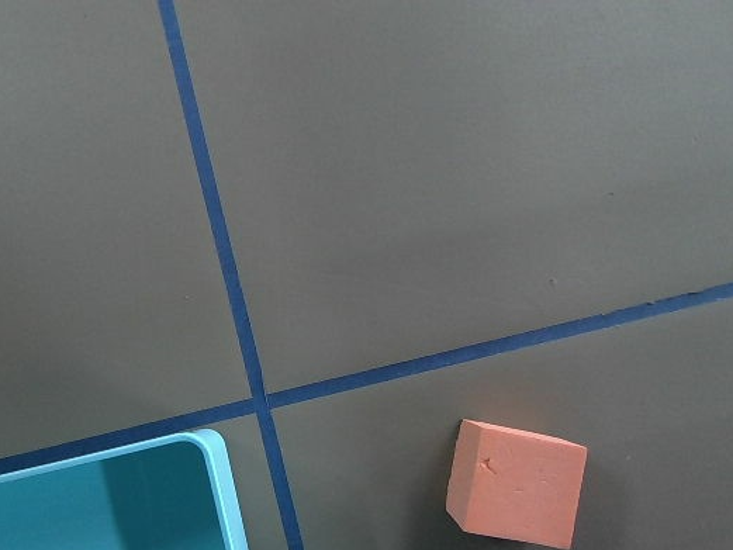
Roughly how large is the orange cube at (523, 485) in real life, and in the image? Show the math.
Actual size: about 7.5 cm
Edges: (452, 473), (578, 495)
Apparent size = sqrt((578 - 452)^2 + (495 - 473)^2) = 128 px
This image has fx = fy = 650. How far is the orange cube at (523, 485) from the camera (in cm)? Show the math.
Distance = focal length * actual size / apparent size = 650 * 7.5 / 128 = 38.1 cm
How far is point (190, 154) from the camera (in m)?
0.429
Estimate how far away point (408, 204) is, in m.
0.433
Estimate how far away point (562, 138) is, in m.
0.437
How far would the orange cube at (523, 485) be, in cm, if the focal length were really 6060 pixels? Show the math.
Distance = focal length * actual size / apparent size = 6060 * 7.5 / 128 = 355.1 cm
